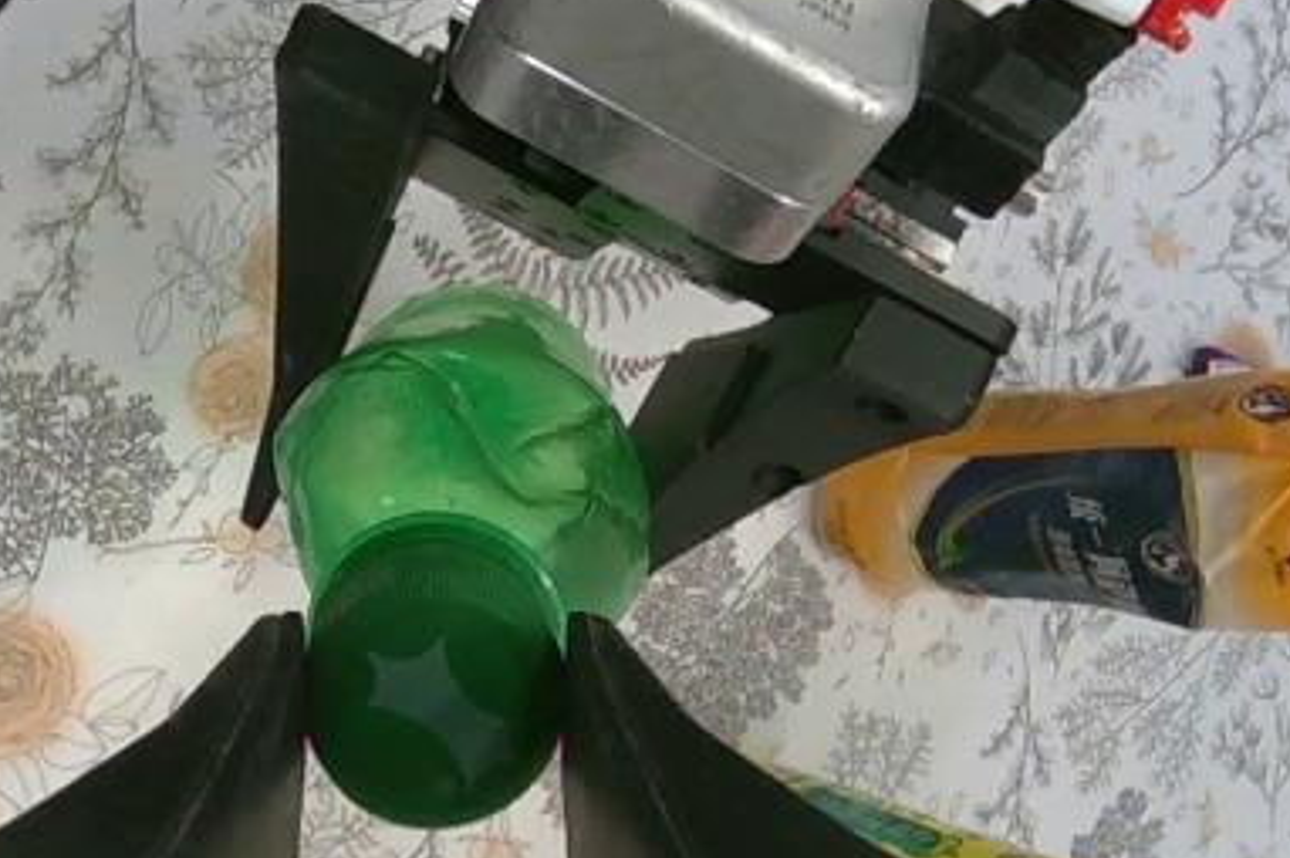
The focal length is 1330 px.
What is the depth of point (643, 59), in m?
0.125
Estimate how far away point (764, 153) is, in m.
0.128
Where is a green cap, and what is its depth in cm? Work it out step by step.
Location: (437, 680)
Opposite edges: (437, 518), (437, 825)
Apparent size = 825 − 518 = 307 px
True size ≈ 3.3 cm
Distance = focal length × true size / apparent size = 1330 × 3.3 / 307 = 14.3 cm
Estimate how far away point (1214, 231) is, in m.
0.556
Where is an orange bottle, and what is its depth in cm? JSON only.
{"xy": [1247, 498], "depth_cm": 31.6}
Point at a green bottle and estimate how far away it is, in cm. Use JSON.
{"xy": [460, 477], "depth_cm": 17.7}
